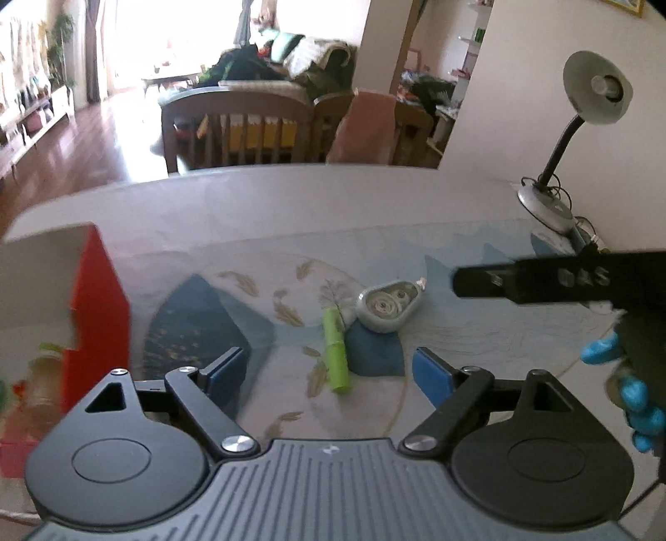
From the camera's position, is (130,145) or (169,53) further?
(169,53)

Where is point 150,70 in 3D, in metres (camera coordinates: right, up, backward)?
(-1.868, 2.162, -2.307)

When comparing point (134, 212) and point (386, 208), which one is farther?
point (386, 208)

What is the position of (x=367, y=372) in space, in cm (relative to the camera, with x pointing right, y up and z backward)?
(3.3, -8.4, -27.3)

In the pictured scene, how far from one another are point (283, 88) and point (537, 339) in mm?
1718

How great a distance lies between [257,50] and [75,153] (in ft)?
5.837

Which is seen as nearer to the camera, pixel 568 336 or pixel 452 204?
pixel 568 336

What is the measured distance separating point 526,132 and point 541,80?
197 mm

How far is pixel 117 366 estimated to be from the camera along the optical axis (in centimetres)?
19.7

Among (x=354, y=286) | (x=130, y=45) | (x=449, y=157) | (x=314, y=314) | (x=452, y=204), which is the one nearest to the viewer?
(x=314, y=314)

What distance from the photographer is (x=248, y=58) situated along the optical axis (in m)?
1.634

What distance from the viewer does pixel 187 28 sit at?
276.5cm

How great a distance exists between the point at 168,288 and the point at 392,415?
250 mm

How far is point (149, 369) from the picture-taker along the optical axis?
232 mm

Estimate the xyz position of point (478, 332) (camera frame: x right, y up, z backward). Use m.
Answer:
(0.169, -0.061, -0.328)

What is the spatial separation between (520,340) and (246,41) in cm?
459.0

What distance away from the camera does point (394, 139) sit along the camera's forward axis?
101.8 centimetres

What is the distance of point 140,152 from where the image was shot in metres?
1.950

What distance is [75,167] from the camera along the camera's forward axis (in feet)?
5.649

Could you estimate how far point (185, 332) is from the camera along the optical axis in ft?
0.870

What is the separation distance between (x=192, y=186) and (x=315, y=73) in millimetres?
1571

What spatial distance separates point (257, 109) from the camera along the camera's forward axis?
78.1 centimetres

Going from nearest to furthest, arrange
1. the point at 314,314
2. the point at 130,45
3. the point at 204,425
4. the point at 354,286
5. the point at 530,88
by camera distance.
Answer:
the point at 204,425
the point at 314,314
the point at 354,286
the point at 530,88
the point at 130,45
